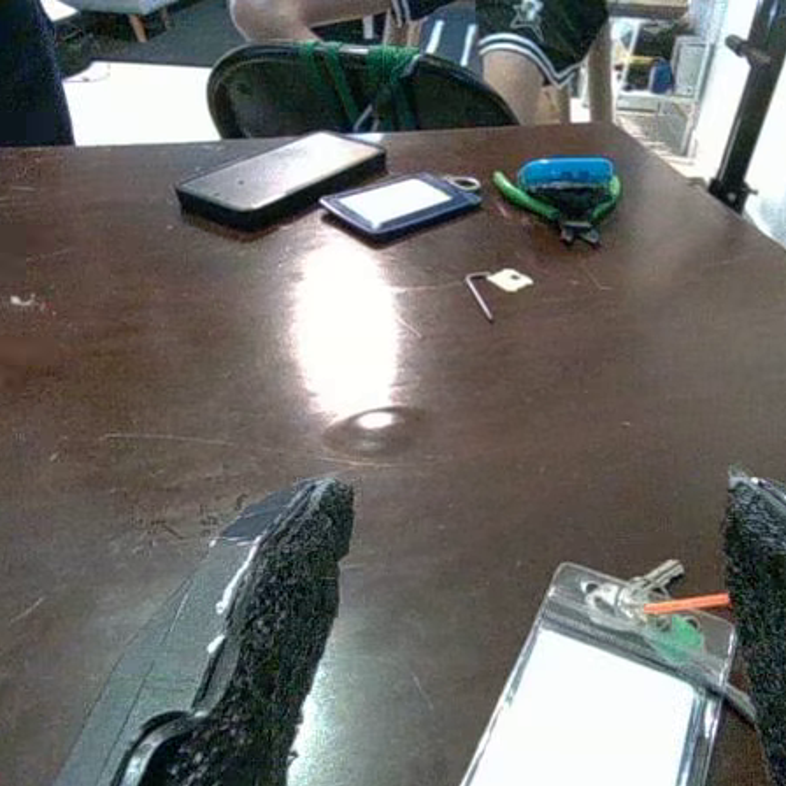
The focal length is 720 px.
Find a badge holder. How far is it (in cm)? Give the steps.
Pixel: (581, 720)
Edge pixels: (507, 680), (710, 767)
Apparent size = √((710 − 507)² + (767 − 680)²) = 221 px
Real size ≈ 6.6 cm
Depth = focal length × real size / apparent size = 720 × 6.6 / 221 = 21.5 cm
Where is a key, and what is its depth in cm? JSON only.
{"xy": [634, 585], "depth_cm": 26.8}
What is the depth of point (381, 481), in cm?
30.9
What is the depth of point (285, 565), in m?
0.088
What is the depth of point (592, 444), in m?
0.335
